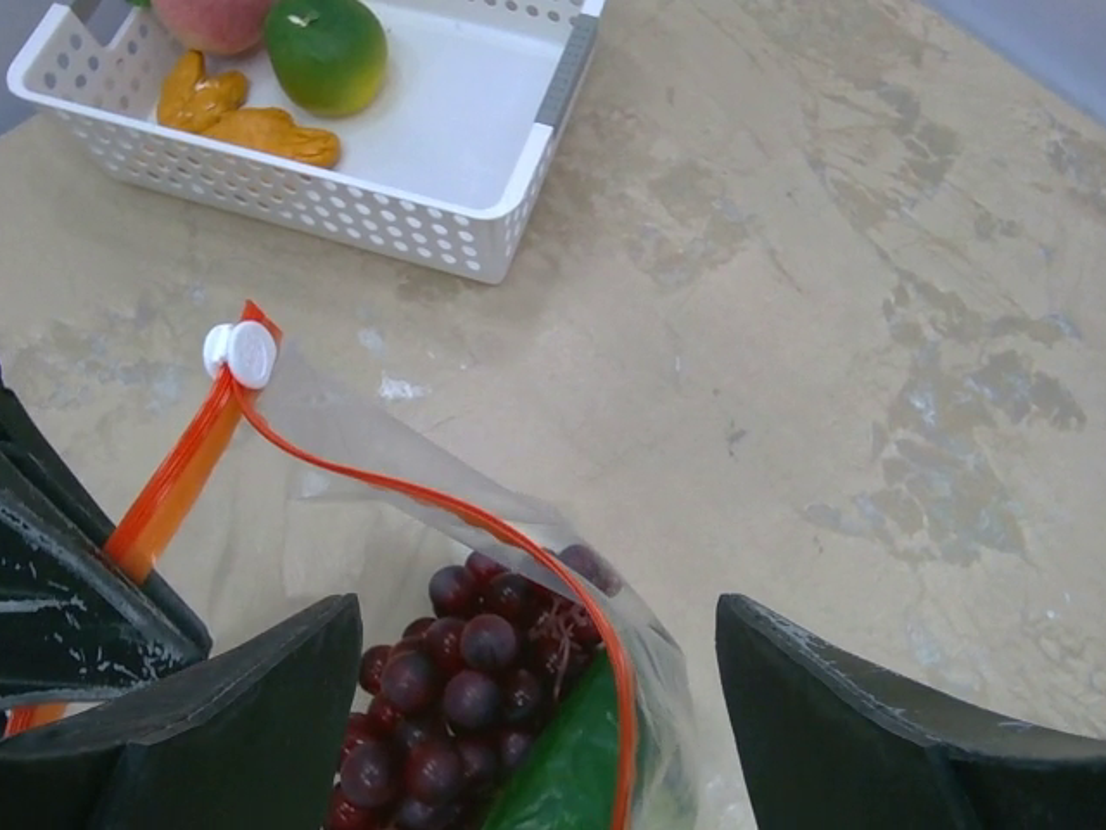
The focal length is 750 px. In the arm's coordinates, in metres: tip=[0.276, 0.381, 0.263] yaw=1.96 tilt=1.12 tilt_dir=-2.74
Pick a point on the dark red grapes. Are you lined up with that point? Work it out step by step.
Dark red grapes: pixel (469, 683)
Going straight down, the gripper lands at: (545, 667)
Offset right in the image ≈ -0.027 m
Offset up in the image ≈ -0.006 m
Image right, in the arm's axes = (cos(yaw), sin(yaw)) = (cos(1.96), sin(1.96)) = (-0.379, 0.925)
Image up, in the arm's axes = (-sin(yaw), cos(yaw)) = (-0.925, -0.379)
Move = offset right × image right + offset up × image up = -0.027 × (-0.379, 0.925) + (-0.006) × (-0.925, -0.379) = (0.016, -0.023) m
Target = tip + move = (0.276, 0.381) + (0.016, -0.023) = (0.292, 0.358) m
Distance to move = √(0.016² + (-0.023)²) = 0.028 m
Lined up (within 0.02 m)? 0.028 ≥ 0.02, so no
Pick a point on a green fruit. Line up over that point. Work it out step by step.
Green fruit: pixel (329, 52)
Going straight down, the gripper lands at: (545, 667)
Offset right in the image ≈ -0.129 m
Offset up in the image ≈ 0.355 m
Image right, in the arm's axes = (cos(yaw), sin(yaw)) = (cos(1.96), sin(1.96)) = (-0.379, 0.925)
Image up, in the arm's axes = (-sin(yaw), cos(yaw)) = (-0.925, -0.379)
Move = offset right × image right + offset up × image up = -0.129 × (-0.379, 0.925) + 0.355 × (-0.925, -0.379) = (-0.279, -0.254) m
Target = tip + move = (0.276, 0.381) + (-0.279, -0.254) = (-0.003, 0.127) m
Distance to move = √((-0.279)² + (-0.254)²) = 0.377 m
Lined up already (within 0.02 m)? 0.377 ≥ 0.02, so no
